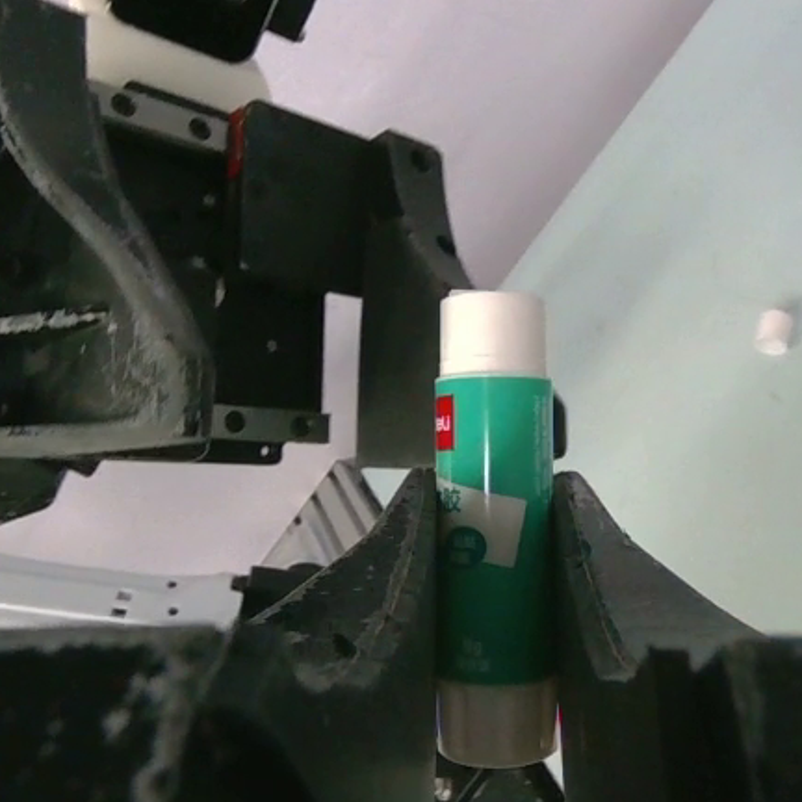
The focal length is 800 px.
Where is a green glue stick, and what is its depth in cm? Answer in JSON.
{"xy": [492, 487], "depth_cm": 12.1}
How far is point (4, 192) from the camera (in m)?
0.167
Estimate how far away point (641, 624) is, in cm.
8.0
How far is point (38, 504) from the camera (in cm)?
29.9
